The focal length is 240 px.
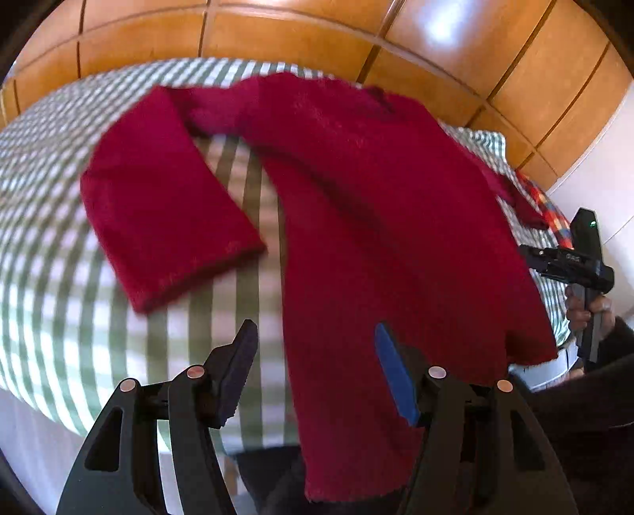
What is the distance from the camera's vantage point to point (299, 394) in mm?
137

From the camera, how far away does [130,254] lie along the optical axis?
0.129 m

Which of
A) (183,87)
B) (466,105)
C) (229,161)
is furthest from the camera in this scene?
(466,105)

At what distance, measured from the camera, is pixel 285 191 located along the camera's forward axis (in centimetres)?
21.1

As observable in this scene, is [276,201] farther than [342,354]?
Yes

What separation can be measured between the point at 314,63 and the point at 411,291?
1.992 feet

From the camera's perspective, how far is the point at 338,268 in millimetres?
185

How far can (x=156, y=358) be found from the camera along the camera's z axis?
4.64 inches

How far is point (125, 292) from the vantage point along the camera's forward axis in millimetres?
121

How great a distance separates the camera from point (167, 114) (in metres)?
0.182

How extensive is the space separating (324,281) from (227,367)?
113 millimetres

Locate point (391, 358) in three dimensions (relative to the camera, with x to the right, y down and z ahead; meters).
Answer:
(0.030, 0.038, 0.088)

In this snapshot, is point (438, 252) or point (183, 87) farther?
point (183, 87)

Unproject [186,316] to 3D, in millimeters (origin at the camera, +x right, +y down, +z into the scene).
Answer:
(-84, 34, 138)

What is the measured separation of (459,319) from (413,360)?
0.156 meters

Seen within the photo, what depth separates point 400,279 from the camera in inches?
7.80

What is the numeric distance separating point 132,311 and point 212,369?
101mm

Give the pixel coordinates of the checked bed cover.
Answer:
(59,277)

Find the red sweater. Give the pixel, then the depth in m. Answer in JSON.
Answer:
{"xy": [356, 197], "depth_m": 0.221}
